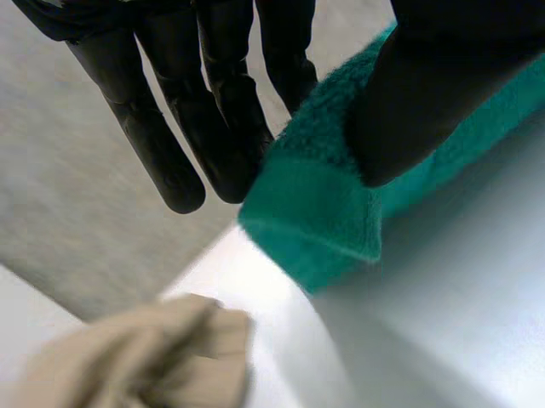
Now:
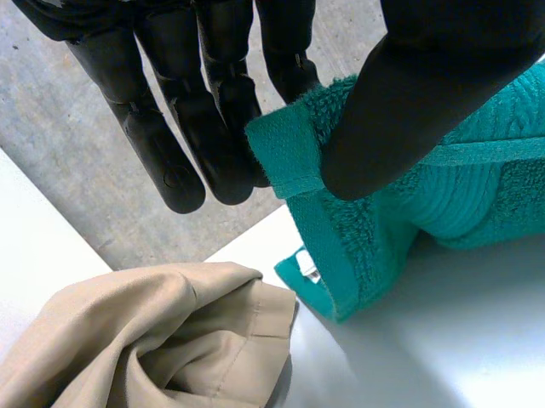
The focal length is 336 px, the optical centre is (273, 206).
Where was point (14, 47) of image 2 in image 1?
out of view
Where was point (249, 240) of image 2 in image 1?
[203, 266]
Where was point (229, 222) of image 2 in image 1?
[183, 250]
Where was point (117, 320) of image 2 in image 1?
[107, 371]
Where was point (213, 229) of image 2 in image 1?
[169, 259]
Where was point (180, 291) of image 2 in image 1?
[153, 338]
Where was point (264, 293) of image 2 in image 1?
[221, 318]
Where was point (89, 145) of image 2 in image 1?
[34, 204]
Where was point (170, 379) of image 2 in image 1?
[157, 406]
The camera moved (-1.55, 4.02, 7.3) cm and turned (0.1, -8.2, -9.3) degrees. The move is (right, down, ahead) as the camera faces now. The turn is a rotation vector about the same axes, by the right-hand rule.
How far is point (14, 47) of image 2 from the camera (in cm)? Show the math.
Same point in image 1: out of view, so can't triangulate
Estimated depth ≈ 51.4 cm
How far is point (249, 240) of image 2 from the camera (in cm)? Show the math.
Same point in image 1: (203, 266)
Lens distortion: small
Without the rotation = (203, 266) rotated by (-0.1, 8.2, 9.3) degrees = (243, 257)
Disparity in y = 257 − 240 = 17 px
Pixels from centre = 257 − 206 = 51 px
Depth = (focal length × move down − pixels from centre × move ahead) ÷ disparity = (336 × 4.02 − 51 × 7.3) ÷ 17 = (1350.72 − 372.3) ÷ 17 = 978.42 ÷ 17 = 57.6 cm
